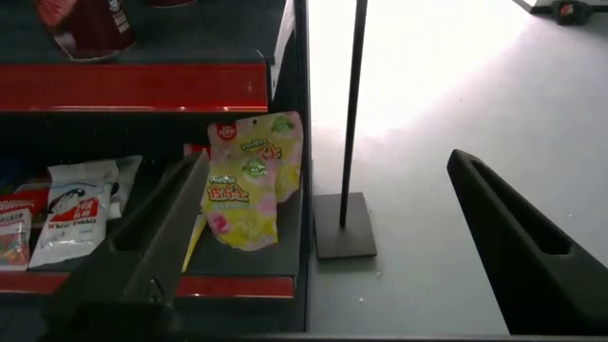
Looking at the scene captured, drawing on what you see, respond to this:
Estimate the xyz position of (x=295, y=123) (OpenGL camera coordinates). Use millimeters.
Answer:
(-14, 90, -584)

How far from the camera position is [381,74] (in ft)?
6.368

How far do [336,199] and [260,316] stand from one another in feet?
1.825

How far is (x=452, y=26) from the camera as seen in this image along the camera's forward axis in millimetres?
2301

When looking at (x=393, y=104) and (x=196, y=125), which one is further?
(x=393, y=104)

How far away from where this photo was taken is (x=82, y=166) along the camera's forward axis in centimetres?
68.8

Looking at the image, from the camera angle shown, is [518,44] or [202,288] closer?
[202,288]

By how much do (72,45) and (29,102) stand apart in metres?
0.074

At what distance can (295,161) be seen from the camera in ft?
2.057

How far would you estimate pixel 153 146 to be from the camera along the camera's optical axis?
0.737m

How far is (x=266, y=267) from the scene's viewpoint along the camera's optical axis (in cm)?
58.0

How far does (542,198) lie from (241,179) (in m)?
1.459

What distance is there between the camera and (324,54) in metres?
2.049

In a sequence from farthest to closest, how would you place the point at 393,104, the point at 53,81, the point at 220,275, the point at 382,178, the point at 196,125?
the point at 393,104, the point at 382,178, the point at 196,125, the point at 220,275, the point at 53,81

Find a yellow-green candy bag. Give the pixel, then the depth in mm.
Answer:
(249, 180), 510 mm

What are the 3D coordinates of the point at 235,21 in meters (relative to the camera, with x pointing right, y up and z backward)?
(-0.071, 0.155, -0.323)

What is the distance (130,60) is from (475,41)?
2464mm

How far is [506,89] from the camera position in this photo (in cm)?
185.7
